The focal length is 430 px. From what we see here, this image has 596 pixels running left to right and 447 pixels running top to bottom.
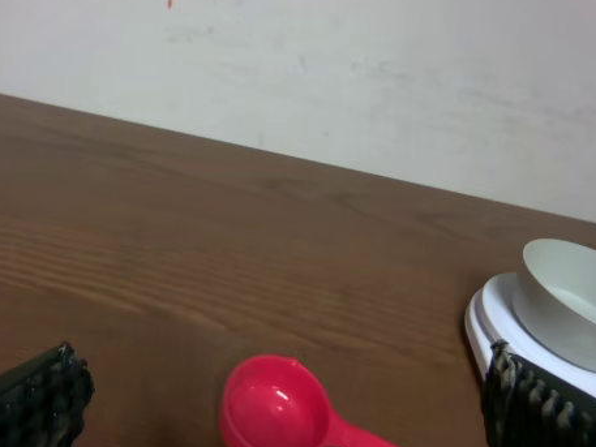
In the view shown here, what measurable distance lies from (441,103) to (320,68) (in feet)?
0.556

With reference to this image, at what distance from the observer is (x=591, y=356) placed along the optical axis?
29.2 centimetres

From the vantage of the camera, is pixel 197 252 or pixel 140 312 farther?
pixel 197 252

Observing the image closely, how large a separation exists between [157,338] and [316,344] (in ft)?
0.384

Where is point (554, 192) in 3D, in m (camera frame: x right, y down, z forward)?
(0.381, -0.046, 0.631)

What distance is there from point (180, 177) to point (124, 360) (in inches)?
10.41

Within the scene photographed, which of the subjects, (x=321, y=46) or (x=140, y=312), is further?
(x=321, y=46)

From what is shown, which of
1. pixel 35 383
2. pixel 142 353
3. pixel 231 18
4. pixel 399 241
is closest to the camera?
pixel 35 383

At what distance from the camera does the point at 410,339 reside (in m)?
0.349

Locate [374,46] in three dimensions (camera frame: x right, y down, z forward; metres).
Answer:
(0.097, -0.225, 0.539)

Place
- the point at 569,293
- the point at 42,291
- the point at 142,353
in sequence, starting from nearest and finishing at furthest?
the point at 142,353
the point at 42,291
the point at 569,293

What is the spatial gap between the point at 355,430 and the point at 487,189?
494 mm

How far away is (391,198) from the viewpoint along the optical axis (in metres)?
0.566

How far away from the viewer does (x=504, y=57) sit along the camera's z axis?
54.0cm

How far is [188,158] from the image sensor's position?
543 millimetres

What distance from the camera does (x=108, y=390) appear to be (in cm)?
25.5

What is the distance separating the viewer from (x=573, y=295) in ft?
1.228

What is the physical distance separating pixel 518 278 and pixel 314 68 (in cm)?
36.3

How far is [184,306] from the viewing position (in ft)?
1.073

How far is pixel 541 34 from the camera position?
524 millimetres

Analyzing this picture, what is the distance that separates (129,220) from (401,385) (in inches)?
11.10

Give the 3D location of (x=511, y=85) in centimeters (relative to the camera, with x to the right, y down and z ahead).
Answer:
(27.9, -18.0, 55.6)

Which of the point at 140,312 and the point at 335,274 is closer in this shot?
the point at 140,312
